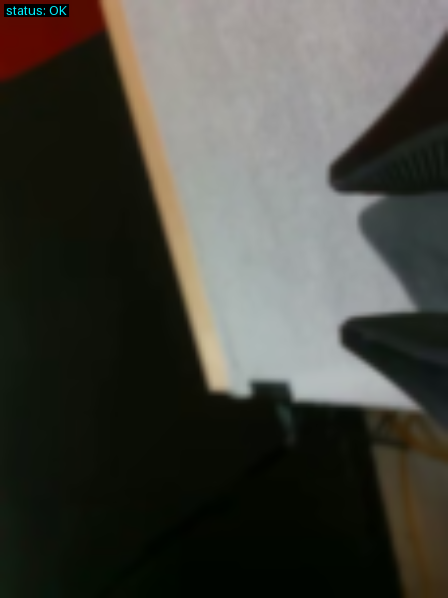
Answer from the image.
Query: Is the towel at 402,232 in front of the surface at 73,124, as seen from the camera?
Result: Yes
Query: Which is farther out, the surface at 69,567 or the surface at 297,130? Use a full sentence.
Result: Comparing the surface at 297,130 and the surface at 69,567, the more distant object is the surface at 69,567.
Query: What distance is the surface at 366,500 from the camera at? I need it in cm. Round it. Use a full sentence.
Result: The surface at 366,500 has a depth from the camera of 182 centimetres.
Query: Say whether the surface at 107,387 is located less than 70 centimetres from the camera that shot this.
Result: No
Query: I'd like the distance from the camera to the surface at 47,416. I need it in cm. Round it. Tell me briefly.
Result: The scene depth at the surface at 47,416 is 107 centimetres.
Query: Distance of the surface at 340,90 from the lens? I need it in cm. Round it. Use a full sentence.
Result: From where the picture was taken, the surface at 340,90 is about 52 centimetres away.
